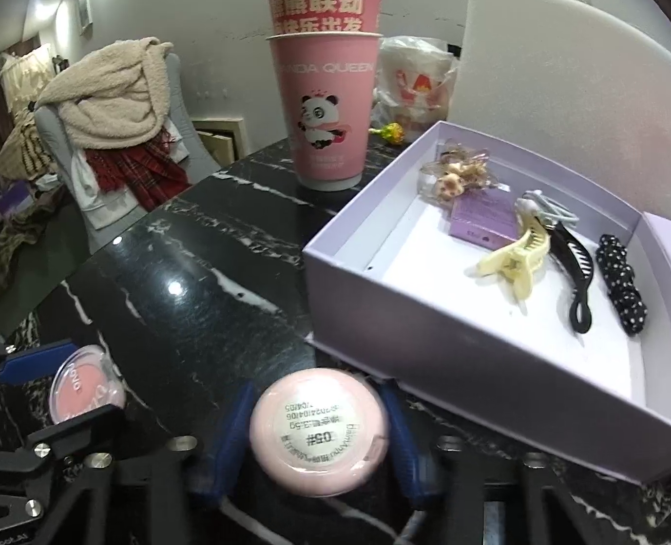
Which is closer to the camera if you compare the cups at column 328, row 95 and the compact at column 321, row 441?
the compact
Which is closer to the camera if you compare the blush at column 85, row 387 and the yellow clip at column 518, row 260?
the blush
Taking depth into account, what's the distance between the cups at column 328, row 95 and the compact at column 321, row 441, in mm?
approx. 203 millimetres
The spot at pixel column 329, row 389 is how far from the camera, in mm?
approx. 99 millimetres
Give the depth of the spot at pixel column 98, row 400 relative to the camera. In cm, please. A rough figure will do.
approx. 10 centimetres
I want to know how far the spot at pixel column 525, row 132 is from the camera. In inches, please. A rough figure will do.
approx. 9 inches
